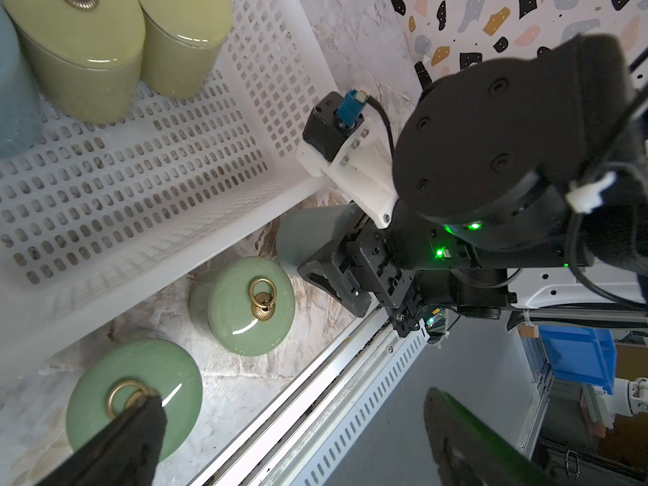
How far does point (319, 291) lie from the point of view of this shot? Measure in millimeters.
371 millimeters
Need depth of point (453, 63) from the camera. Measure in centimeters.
61.6 centimeters
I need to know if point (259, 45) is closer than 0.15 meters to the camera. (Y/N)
N
